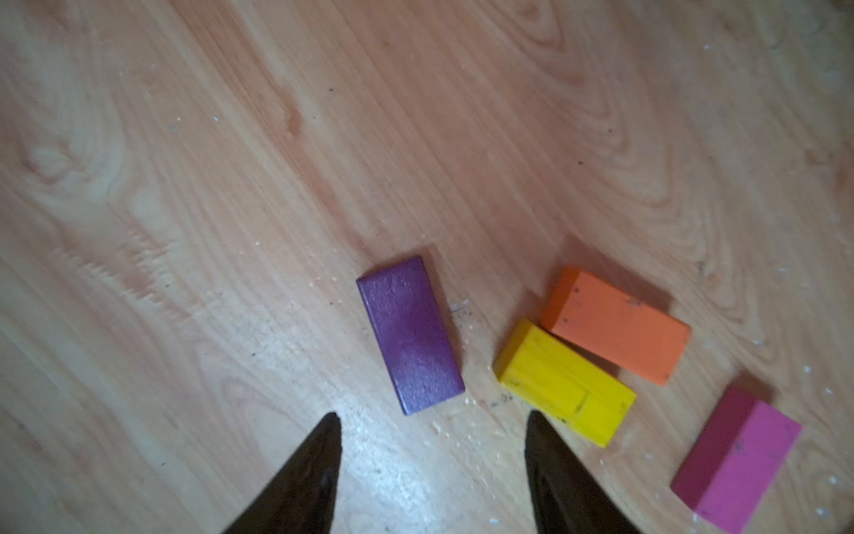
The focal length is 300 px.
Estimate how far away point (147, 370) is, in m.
0.134
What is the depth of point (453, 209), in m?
0.139
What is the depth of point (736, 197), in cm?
14.9
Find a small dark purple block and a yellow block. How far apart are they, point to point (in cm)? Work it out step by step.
Small dark purple block: at (396, 290), depth: about 12.5 cm
Yellow block: at (541, 370), depth: about 13.3 cm
Offset across the image: about 7.2 cm
Depth offset = 13.3 - 12.5 = 0.8 cm
Straight-line distance = sqrt(offset across the image^2 + depth offset^2) = sqrt(7.2^2 + 0.8^2) = 7.2 cm
